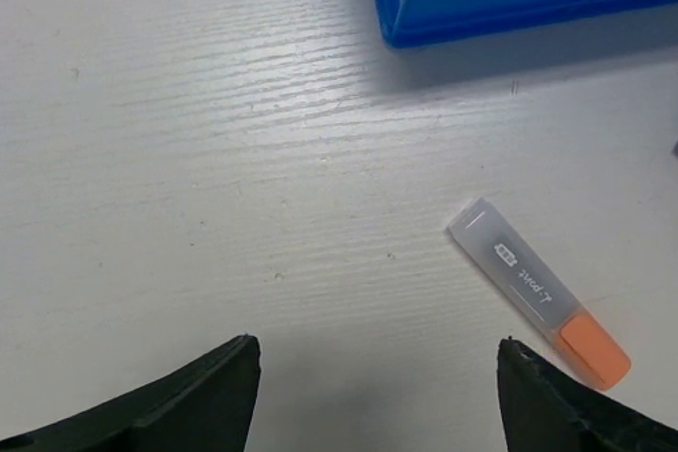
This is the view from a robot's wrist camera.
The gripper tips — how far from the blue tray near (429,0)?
4.9 inches
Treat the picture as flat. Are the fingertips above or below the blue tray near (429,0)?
below
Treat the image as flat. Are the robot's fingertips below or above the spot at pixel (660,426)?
above
